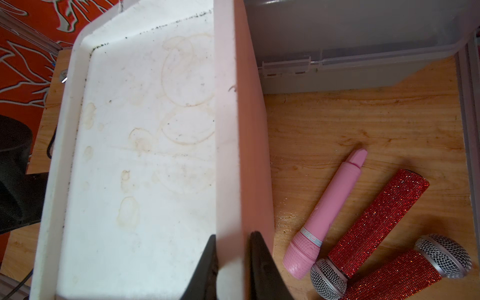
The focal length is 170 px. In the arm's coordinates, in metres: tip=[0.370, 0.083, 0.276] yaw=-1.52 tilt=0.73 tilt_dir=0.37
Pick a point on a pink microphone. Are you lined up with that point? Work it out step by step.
Pink microphone: at (304, 247)
Where the gripper would land if lowered vertically: (237, 242)
Gap right in the image ≈ 0.054 m
Gap up in the image ≈ -0.062 m
Image right, in the arm's axes = (cos(yaw), sin(yaw)) = (cos(-1.52), sin(-1.52)) = (0.051, -0.999)
Image up, in the arm's axes = (-sin(yaw), cos(yaw)) = (0.999, 0.051)
Move = gap right × image right + gap up × image up = 0.054 × (0.051, -0.999) + (-0.062) × (0.999, 0.051) = (-0.059, -0.057) m
Target = tip + move = (0.370, 0.083) + (-0.059, -0.057) = (0.311, 0.026) m
Distance to move = √((-0.059)² + (-0.057)²) = 0.082 m
Lined up (within 0.02 m)? 0.082 ≥ 0.02, so no
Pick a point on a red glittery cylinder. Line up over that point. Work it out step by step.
Red glittery cylinder: at (407, 185)
Where the gripper would land if lowered vertically: (237, 242)
Gap right in the image ≈ 0.211 m
Gap up in the image ≈ 0.032 m
Image right, in the arm's axes = (cos(yaw), sin(yaw)) = (cos(-1.52), sin(-1.52)) = (0.051, -0.999)
Image up, in the arm's axes = (-sin(yaw), cos(yaw)) = (0.999, 0.051)
Move = gap right × image right + gap up × image up = 0.211 × (0.051, -0.999) + 0.032 × (0.999, 0.051) = (0.043, -0.209) m
Target = tip + move = (0.370, 0.083) + (0.043, -0.209) = (0.413, -0.126) m
Distance to move = √(0.043² + (-0.209)²) = 0.213 m
Lined up before the move (within 0.02 m)? 0.213 ≥ 0.02, so no
